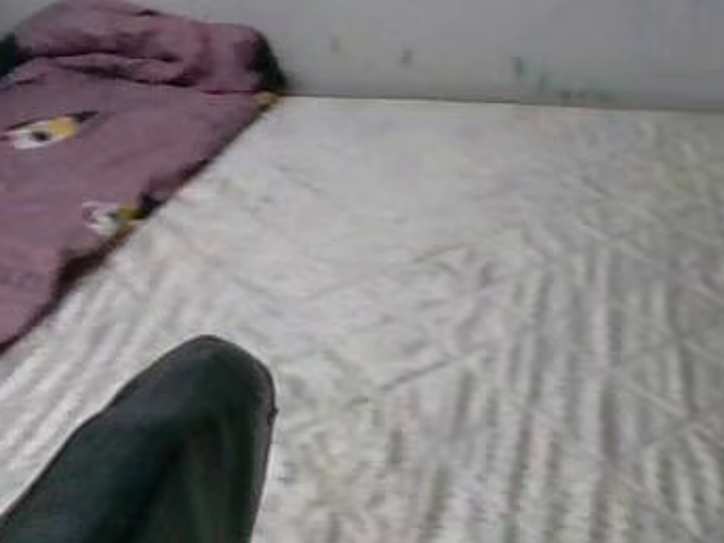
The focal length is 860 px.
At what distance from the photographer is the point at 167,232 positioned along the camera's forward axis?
106.5 centimetres

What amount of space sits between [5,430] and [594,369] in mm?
511

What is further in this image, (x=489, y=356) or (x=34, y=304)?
(x=34, y=304)

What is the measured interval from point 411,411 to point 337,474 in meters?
0.093

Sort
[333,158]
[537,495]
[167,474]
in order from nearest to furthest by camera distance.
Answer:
[167,474]
[537,495]
[333,158]

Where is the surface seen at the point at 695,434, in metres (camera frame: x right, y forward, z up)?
(0.273, 0.666, -0.133)

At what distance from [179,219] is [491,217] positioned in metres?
0.378

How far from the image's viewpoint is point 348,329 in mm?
847

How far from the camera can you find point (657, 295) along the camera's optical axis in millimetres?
854

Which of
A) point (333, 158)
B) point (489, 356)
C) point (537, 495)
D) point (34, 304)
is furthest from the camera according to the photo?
point (333, 158)

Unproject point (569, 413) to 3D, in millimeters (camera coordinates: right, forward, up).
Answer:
(175, 705, -120)

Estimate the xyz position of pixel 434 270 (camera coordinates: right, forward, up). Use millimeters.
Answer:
(79, 933, 0)

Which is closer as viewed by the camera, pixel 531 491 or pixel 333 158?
pixel 531 491

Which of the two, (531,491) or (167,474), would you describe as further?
(531,491)

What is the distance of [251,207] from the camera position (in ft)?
3.652

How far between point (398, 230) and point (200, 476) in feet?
3.118

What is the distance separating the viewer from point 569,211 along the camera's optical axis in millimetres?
1037

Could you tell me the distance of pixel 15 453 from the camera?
735 millimetres

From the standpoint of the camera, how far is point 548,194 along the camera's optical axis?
108.4 centimetres

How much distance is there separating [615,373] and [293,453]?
292mm

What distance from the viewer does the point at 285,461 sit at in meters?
0.690

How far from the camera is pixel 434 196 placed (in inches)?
43.31

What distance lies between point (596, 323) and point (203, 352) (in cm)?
76.9
